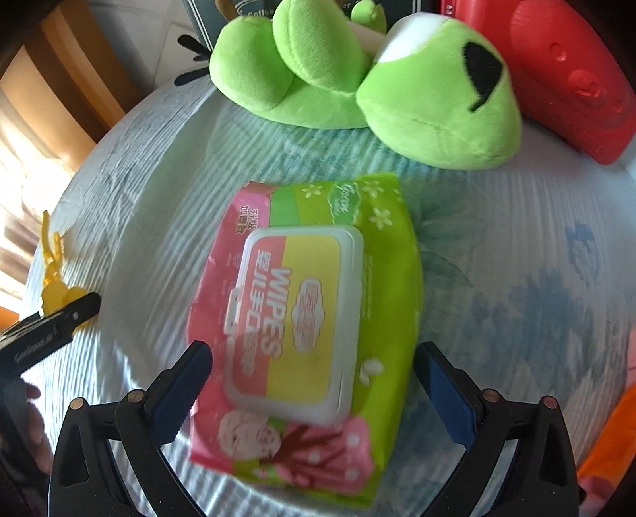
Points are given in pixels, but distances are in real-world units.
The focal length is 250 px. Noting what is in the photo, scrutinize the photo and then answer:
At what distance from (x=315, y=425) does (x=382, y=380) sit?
37mm

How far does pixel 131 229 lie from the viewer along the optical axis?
18.4 centimetres

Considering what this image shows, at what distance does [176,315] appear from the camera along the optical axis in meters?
0.149

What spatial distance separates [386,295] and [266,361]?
6.3 centimetres

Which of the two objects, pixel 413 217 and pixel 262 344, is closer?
pixel 262 344

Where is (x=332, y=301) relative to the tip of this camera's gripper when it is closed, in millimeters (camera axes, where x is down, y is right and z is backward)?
(-23, 7, 20)

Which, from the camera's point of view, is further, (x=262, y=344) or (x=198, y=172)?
(x=198, y=172)

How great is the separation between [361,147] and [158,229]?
18.0 centimetres

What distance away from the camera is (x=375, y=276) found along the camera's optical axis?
114mm

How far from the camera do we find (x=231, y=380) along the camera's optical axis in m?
0.106

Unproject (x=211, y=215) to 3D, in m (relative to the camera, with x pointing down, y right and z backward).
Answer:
(-0.042, -0.078, -0.173)

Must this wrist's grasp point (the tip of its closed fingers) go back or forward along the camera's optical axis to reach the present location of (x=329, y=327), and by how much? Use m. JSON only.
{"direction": "back", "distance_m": 0.023}

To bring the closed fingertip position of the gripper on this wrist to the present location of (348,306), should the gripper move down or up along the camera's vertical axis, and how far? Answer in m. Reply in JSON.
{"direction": "up", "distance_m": 0.021}

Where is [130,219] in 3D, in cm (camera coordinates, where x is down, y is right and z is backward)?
(-5.1, -18.1, -18.9)

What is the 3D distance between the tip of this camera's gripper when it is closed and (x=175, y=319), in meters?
0.098

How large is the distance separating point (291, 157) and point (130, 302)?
17.5 centimetres

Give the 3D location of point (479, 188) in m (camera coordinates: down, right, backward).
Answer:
(-0.066, 0.133, -0.156)

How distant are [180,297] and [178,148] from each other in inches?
6.87

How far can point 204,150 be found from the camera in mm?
203

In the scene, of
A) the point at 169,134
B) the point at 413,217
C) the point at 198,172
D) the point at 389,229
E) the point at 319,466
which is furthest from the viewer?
the point at 169,134

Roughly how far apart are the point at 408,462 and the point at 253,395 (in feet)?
0.324

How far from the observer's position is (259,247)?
12.4cm

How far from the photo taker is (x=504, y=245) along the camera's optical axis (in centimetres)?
13.8

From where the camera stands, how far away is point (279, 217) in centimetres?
13.3

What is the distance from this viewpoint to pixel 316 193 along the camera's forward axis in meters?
0.134

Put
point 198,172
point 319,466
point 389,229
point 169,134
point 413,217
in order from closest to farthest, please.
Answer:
point 319,466 < point 389,229 < point 413,217 < point 198,172 < point 169,134

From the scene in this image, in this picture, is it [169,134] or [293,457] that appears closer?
[293,457]
